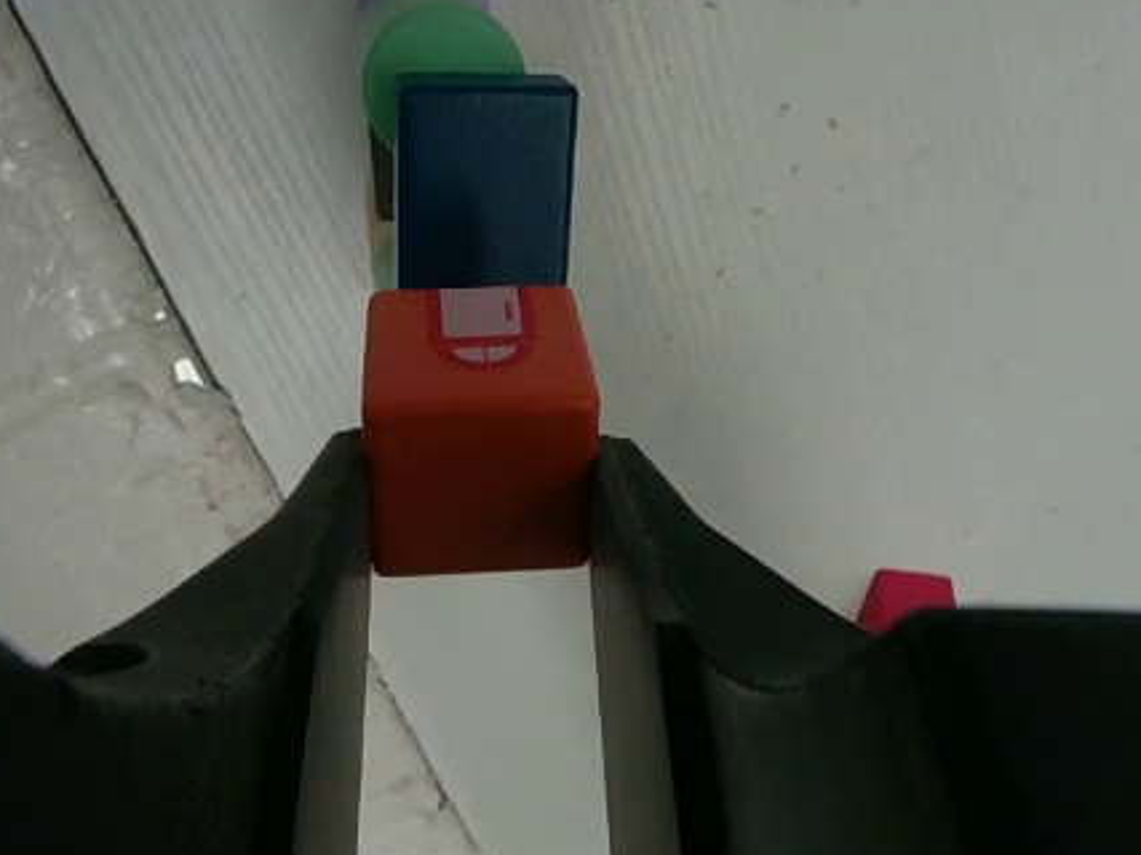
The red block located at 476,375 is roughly 30 mm across.
